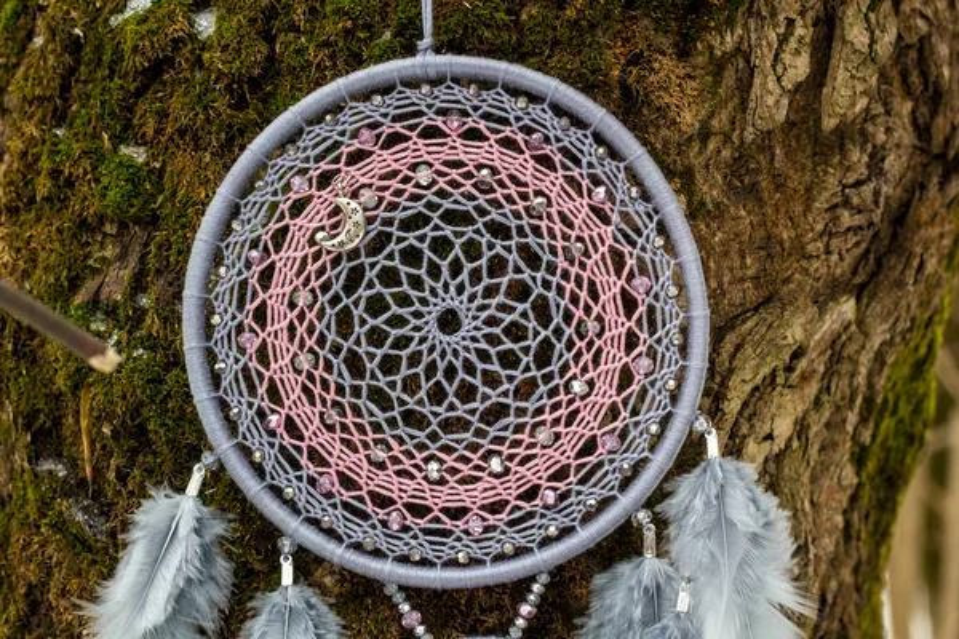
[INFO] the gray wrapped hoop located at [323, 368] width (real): 20 centimeters.
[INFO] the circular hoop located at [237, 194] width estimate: 20 centimeters.
